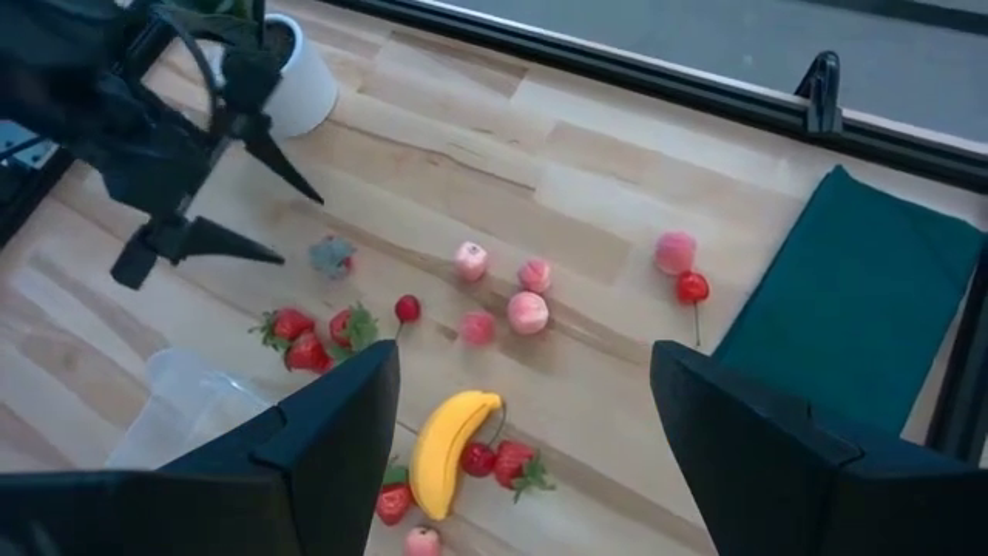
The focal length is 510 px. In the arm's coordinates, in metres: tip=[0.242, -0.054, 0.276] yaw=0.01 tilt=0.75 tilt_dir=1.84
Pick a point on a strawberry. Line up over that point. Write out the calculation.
Strawberry: pixel (519, 470)
Spot straight below the gripper: (596, 435)
Gap right in the picture ~ -0.053 m
Gap up in the picture ~ -0.024 m
Picture right, in the arm's axes = (cos(yaw), sin(yaw)) = (cos(0.01), sin(0.01)) = (1.000, 0.010)
Picture up, in the arm's axes = (-sin(yaw), cos(yaw)) = (-0.010, 1.000)
Move = gap right * picture right + gap up * picture up = -0.053 * (1.000, 0.010) + (-0.024) * (-0.010, 1.000) = (-0.053, -0.025) m
New position = tip + move = (0.242, -0.054) + (-0.053, -0.025) = (0.189, -0.079) m
Length of the move = sqrt((-0.053)**2 + (-0.025)**2) = 0.059 m
Lined up before moving (within 0.02 m)? 0.059 >= 0.02, so no
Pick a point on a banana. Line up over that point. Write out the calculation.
Banana: pixel (457, 417)
Spot straight below the gripper: (596, 435)
Gap right in the picture ~ -0.098 m
Gap up in the picture ~ 0.011 m
Picture right, in the arm's axes = (cos(yaw), sin(yaw)) = (cos(0.01), sin(0.01)) = (1.000, 0.010)
Picture up, in the arm's axes = (-sin(yaw), cos(yaw)) = (-0.010, 1.000)
Move = gap right * picture right + gap up * picture up = -0.098 * (1.000, 0.010) + 0.011 * (-0.010, 1.000) = (-0.098, 0.010) m
New position = tip + move = (0.242, -0.054) + (-0.098, 0.010) = (0.144, -0.044) m
Length of the move = sqrt((-0.098)**2 + 0.010**2) = 0.099 m
Lined up before moving (within 0.02 m)? 0.099 >= 0.02, so no
